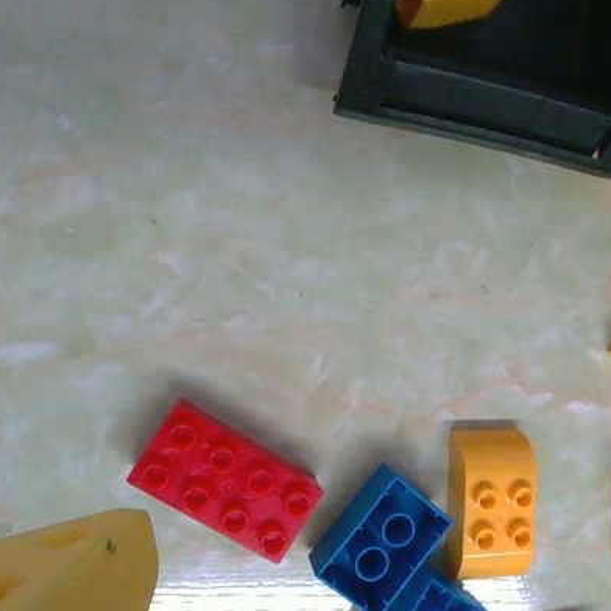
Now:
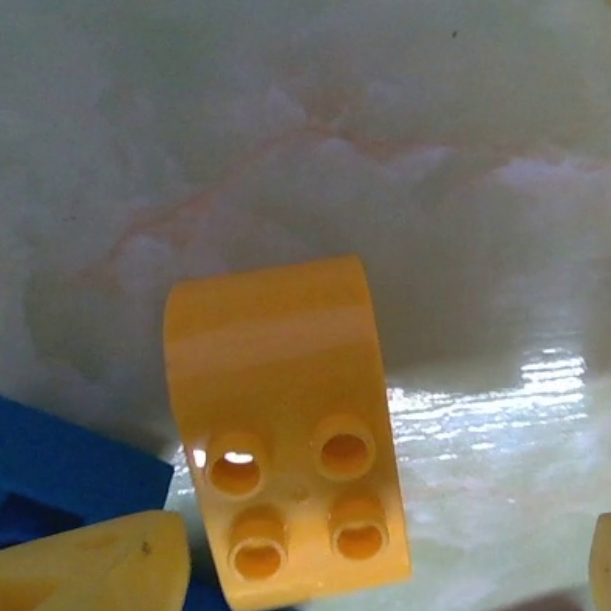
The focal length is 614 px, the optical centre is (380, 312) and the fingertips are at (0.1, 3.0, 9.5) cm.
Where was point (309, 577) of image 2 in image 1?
[501, 552]
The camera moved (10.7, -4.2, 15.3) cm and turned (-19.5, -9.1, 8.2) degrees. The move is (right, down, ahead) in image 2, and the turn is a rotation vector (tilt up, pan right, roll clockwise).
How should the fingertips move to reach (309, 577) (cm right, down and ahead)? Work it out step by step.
Match in image 1: (501, 552)
Lens distortion: small
Without the rotation = (501, 552) rotated by (19.5, 9.1, -8.2) degrees = (614, 312)
Parallax in x = 614 - 309 = 305 px
Pixels from centre = 614 - 380 = 234 px
Depth = (focal length * move right - pixels from centre * move ahead) / parallax = (614 * 10.7 - 234 * 15.3) / 305 = (6569.8 - 3580.2) / 305 = 2989.6 / 305 = 9.8 cm
Right of the camera = (x - centre x) * depth / focal length = (309 - 380) * 9.8 / 614 = -1.1 cm
Down from the camera = (y - centre y) * depth / focal length = (577 - 312) * 9.8 / 614 = 4.2 cm
From the fingertips = (right, down, depth) - fingertips = (-1.1, 4.2, 9.8) - (0.1, 3.0, 9.5) = (-1.2, 1.2, 0.3) cm
Between the fingers? maybe
